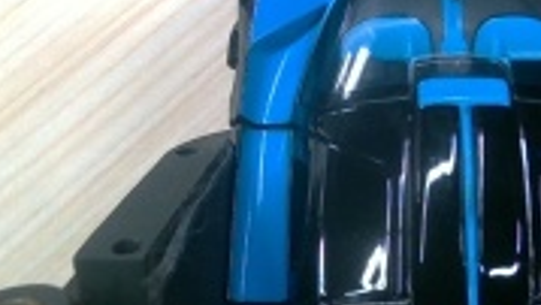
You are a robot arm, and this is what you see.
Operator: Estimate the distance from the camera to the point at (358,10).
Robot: Around 8.7 cm
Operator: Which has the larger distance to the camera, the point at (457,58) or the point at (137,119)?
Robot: The point at (137,119)
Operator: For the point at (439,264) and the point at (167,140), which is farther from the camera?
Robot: The point at (167,140)
